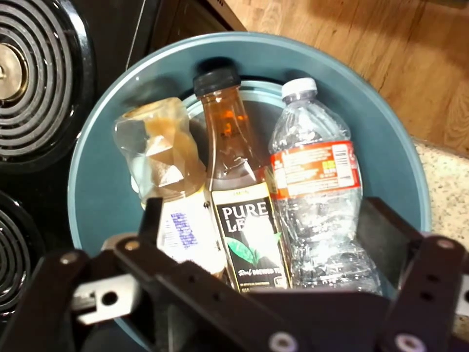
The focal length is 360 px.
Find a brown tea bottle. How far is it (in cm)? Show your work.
Position in the image: (239, 170)
Opposite edges: (208, 186), (269, 174)
Apparent span = sqrt((269 - 208)^2 + (186 - 174)^2) = 62 px
Physical span ≈ 5.4 cm
Depth = focal length * physical span / apparent span = 360 * 5.4 / 62 = 31.4 cm
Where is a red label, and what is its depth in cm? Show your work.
Position in the image: (315, 167)
Opposite edges: (274, 175), (356, 162)
Apparent span = sqrt((356 - 274)^2 + (175 - 162)^2) = 83 px
Physical span ≈ 6.1 cm
Depth = focal length * physical span / apparent span = 360 * 6.1 / 83 = 26.5 cm
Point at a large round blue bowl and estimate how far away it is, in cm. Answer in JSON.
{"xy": [271, 59], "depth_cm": 28.1}
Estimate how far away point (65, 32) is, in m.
0.38
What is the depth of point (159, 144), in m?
0.31
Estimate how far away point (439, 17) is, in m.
1.02
